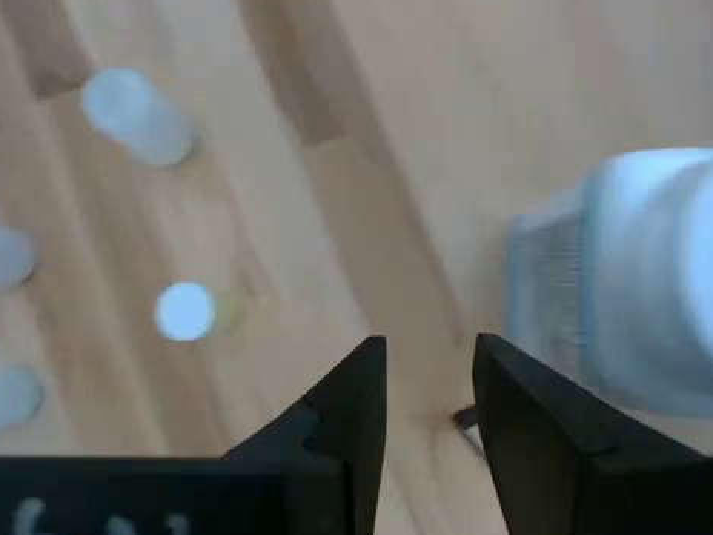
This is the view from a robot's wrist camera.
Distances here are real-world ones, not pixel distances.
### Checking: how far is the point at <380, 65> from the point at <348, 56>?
2.1 centimetres

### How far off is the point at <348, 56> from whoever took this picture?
30.9 centimetres

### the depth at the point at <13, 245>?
27.6 centimetres

